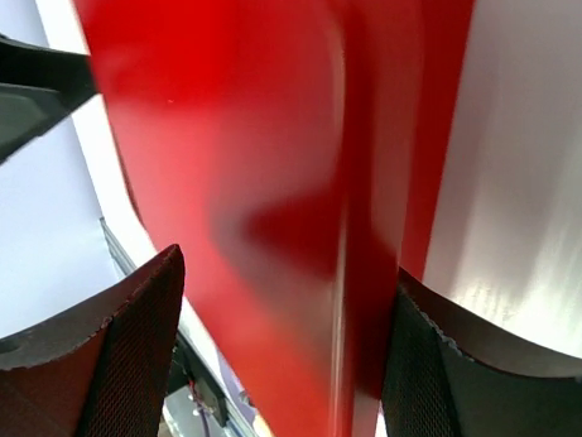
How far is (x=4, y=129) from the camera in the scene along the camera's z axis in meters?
0.24

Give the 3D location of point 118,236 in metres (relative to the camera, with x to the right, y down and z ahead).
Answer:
(-0.272, 0.028, 0.774)

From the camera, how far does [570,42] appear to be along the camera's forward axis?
0.12 m

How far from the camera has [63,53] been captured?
1.023 ft

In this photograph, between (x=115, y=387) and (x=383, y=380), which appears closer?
(x=115, y=387)

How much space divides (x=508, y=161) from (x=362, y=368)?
7.5 cm

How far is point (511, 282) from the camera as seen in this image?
163mm

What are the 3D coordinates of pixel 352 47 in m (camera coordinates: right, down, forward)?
(0.010, -0.027, 0.076)

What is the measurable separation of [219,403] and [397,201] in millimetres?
558

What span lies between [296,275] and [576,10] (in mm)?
91

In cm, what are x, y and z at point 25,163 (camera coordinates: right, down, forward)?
(-39.5, -8.2, 72.1)

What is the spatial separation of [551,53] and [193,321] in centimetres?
50.2

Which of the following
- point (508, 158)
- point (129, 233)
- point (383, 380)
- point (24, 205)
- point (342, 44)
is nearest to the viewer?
point (342, 44)

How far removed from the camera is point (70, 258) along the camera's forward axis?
84.8 centimetres

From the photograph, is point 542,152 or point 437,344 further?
point 542,152

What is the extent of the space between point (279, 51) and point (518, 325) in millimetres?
130

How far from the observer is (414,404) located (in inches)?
3.67

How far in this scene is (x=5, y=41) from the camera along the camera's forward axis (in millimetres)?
311

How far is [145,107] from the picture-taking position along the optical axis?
18.3 cm

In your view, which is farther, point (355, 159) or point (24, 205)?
point (24, 205)

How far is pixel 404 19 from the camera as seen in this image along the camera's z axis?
80mm

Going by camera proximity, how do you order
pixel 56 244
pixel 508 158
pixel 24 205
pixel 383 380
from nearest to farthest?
1. pixel 383 380
2. pixel 508 158
3. pixel 24 205
4. pixel 56 244

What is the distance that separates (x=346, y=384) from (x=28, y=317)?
0.89 m
